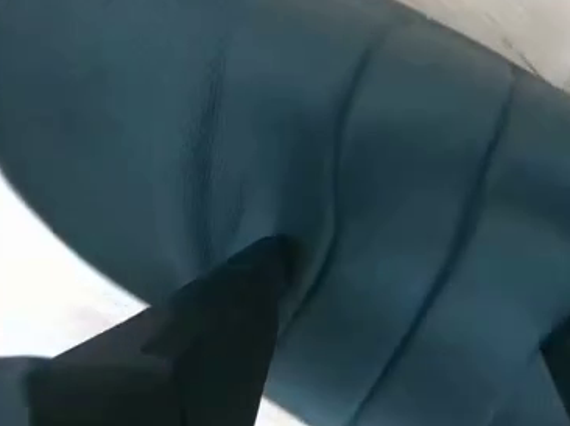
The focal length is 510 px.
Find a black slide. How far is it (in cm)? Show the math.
Location: (225, 103)
Endpoints: (292, 412), (475, 44)
Size in pixels = √((475 - 292)² + (412 - 44)²) = 411 px
Physical size ≈ 8.9 cm
Distance = focal length × physical size / size in pixels = 510 × 8.9 / 411 = 11.0 cm
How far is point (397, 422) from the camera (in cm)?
10.6
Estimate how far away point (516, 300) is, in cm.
9.2
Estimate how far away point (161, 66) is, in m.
0.109
